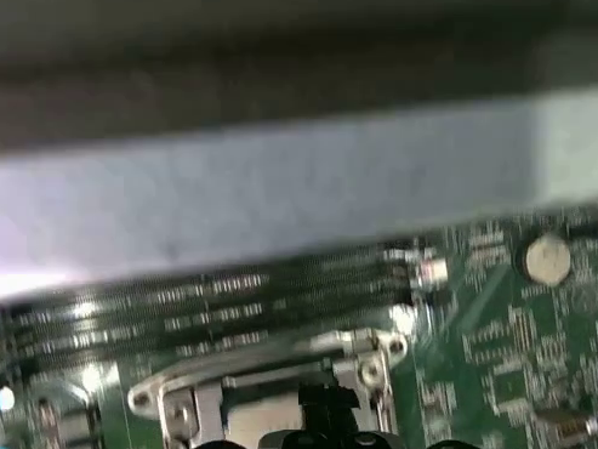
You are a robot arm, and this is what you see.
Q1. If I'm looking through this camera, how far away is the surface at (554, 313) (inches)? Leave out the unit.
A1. 7.9

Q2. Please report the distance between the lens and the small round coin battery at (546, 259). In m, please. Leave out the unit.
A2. 0.192

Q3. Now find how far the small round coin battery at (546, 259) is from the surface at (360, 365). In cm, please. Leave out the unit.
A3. 8.7

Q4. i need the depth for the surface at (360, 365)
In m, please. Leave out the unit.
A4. 0.178

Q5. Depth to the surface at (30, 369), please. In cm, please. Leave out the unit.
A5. 16.0

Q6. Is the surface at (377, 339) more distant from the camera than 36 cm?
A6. No.

